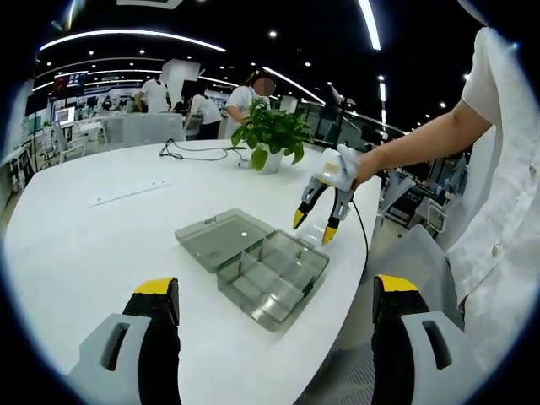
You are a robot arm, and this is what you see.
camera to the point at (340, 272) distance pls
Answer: Approximately 0.329 meters.
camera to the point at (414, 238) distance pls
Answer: Approximately 0.271 meters.
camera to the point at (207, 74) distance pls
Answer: Approximately 4.302 meters.
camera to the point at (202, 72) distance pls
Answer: Approximately 4.197 meters.
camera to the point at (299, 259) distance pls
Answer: Approximately 0.327 meters.
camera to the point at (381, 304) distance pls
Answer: Approximately 0.071 meters.
